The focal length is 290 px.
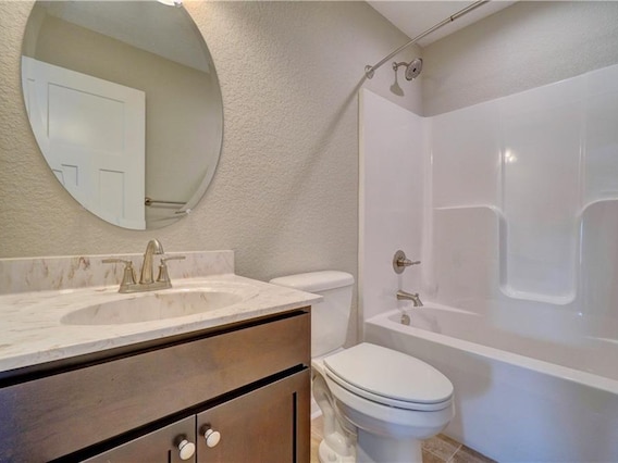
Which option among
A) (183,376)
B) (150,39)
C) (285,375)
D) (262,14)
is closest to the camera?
(183,376)

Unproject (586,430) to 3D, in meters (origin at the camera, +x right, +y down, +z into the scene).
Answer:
(1.04, 0.75, 1.07)

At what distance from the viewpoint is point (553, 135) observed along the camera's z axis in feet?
5.80

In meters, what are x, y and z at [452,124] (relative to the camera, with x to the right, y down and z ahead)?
(1.10, -0.82, 2.20)

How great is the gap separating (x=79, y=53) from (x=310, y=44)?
1.08 metres

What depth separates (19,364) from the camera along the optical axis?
1.44 feet

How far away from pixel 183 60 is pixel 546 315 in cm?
236

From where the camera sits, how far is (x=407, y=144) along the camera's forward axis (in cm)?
217

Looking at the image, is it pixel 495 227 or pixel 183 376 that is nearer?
pixel 183 376

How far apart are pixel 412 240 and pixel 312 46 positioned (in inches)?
58.2

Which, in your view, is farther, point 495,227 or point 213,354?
point 495,227

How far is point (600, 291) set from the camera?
159 cm

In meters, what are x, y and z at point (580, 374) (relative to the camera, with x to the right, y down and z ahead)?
(1.06, 0.56, 1.11)

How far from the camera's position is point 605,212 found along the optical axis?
1.58 metres

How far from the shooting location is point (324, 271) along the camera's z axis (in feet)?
5.28

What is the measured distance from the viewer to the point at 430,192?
2305mm

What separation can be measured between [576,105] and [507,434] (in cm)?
183

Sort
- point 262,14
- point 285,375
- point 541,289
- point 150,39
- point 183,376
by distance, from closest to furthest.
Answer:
point 183,376 < point 285,375 < point 150,39 < point 262,14 < point 541,289

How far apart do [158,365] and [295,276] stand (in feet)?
2.85

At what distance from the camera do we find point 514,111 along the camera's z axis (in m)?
1.92

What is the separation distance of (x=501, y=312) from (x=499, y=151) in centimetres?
110

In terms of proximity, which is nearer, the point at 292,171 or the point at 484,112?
the point at 292,171

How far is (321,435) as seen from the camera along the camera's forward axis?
1482mm
